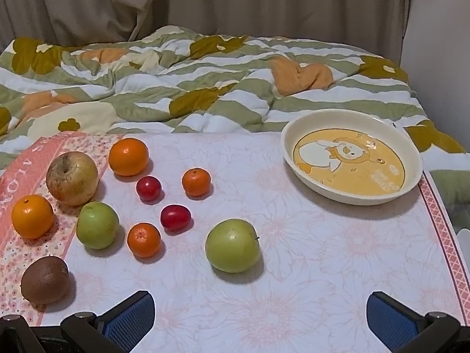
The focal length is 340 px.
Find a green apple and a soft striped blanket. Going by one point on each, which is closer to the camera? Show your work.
Green apple: at (232, 241), depth ≈ 31.4 cm
Soft striped blanket: at (177, 80), depth ≈ 101.4 cm
Comparison: 31.4 < 101.4
Answer: green apple
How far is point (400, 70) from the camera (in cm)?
113.4
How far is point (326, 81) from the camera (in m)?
0.99
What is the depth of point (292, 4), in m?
1.29
